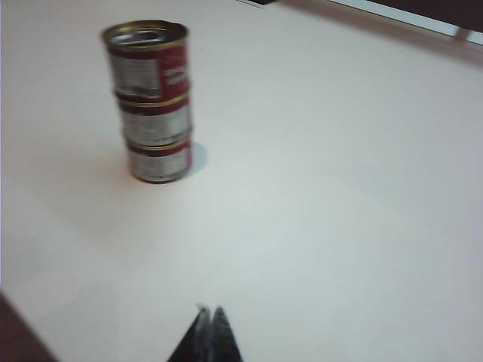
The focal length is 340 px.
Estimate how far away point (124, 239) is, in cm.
23.4
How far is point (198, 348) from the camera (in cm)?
7.9
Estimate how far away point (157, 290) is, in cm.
20.8
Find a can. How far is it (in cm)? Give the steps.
Location: (146, 49)
Endpoints: (110, 62), (186, 60)
Size in pixels = sqrt((186 - 110)^2 + (62 - 60)^2) = 76 px
Physical size: about 4.7 cm
Distance = focal length * physical size / size in pixels = 340 * 4.7 / 76 = 21.0 cm
